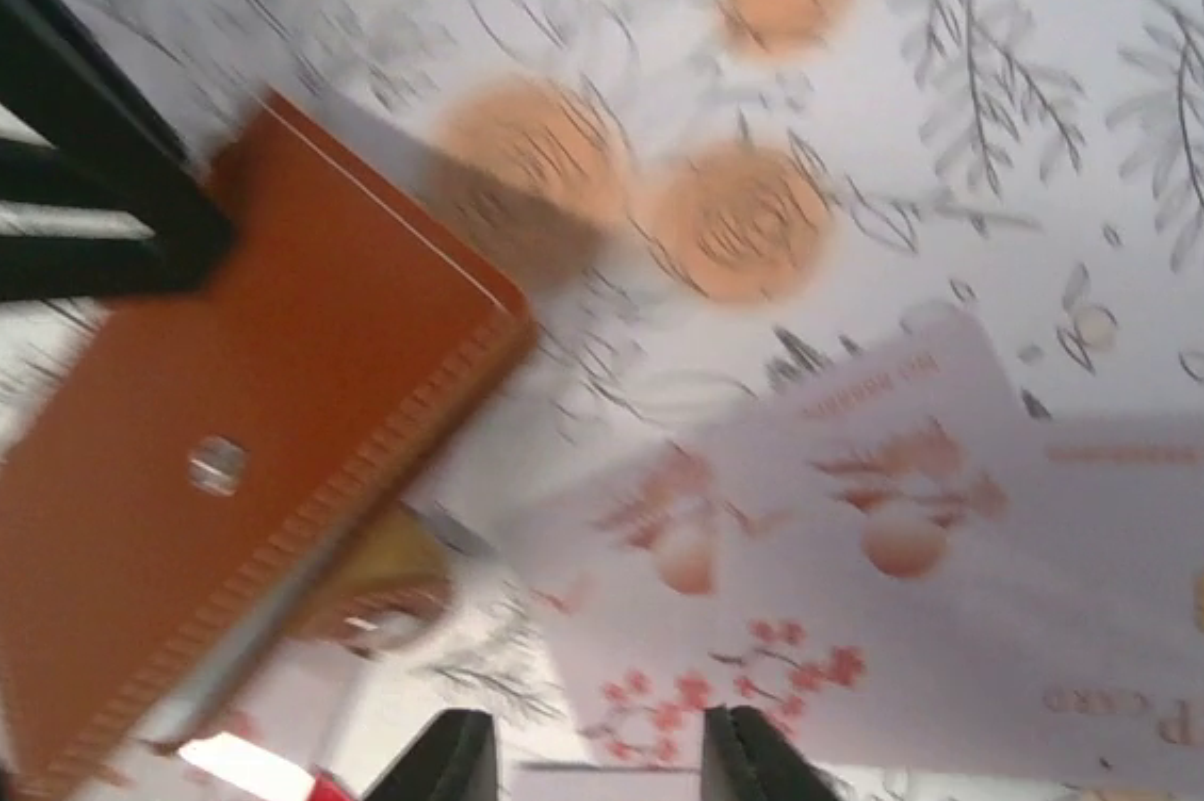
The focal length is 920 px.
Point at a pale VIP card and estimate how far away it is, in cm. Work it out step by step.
Position in the image: (1068, 614)
Opposite edges: (1023, 424), (1023, 774)
Size in the image = 774 − 424 = 350 px
Real size ≈ 5.2 cm
Depth = focal length × real size / size in the image = 920 × 5.2 / 350 = 13.7 cm
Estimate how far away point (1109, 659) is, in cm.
13.3
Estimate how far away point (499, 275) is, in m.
0.135
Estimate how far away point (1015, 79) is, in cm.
14.2
